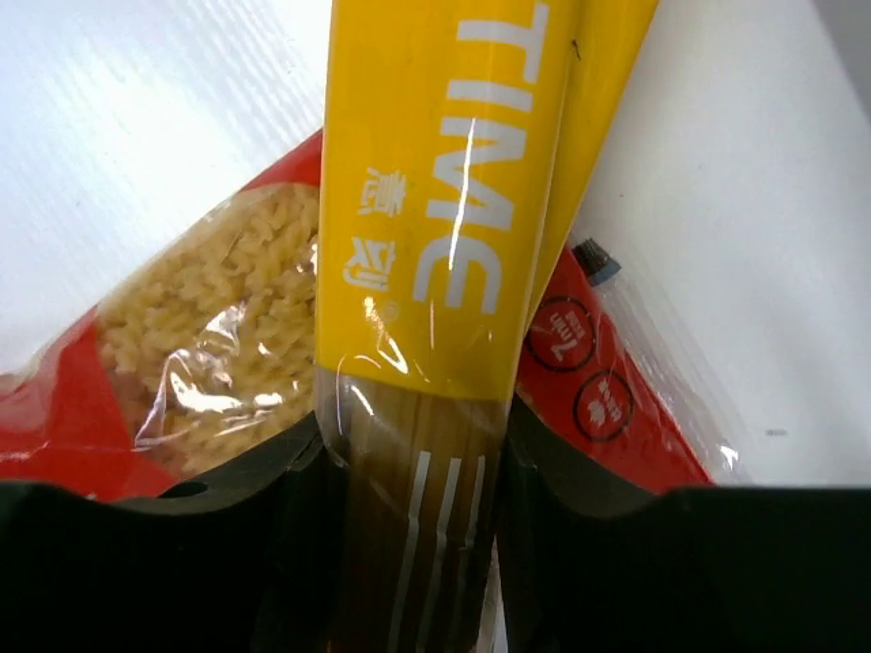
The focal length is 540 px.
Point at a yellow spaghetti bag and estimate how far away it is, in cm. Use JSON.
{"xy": [445, 91], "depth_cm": 9.4}
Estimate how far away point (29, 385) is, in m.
0.161
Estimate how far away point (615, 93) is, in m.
0.112
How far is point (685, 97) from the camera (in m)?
0.164
